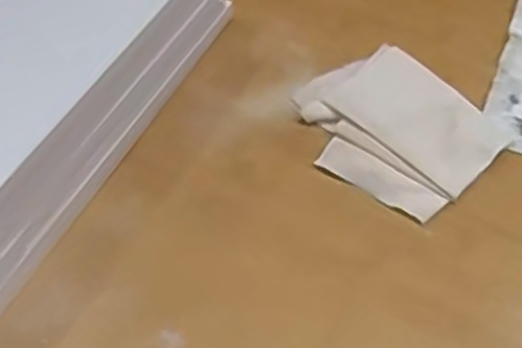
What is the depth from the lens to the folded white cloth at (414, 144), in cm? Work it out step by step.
Edges: (322, 74), (461, 193)
Physical size parallel to the image plane ≈ 15.1 cm
Size in pixels = √((461 − 322)² + (193 − 74)²) = 183 px
Focal length ≈ 770 px
Depth = focal length × physical size ÷ size in pixels = 770 × 15.1 ÷ 183 = 63.5 cm
